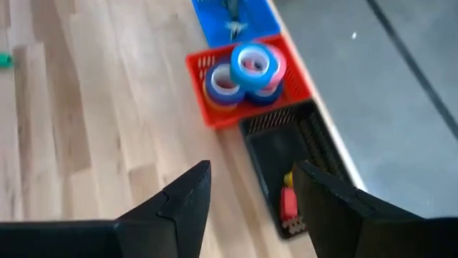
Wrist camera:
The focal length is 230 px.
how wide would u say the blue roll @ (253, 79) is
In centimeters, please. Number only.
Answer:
6
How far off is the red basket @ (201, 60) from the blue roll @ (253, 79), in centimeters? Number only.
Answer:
9
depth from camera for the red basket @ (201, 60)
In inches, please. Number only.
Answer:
13
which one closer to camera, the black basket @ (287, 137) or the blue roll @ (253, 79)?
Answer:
blue roll
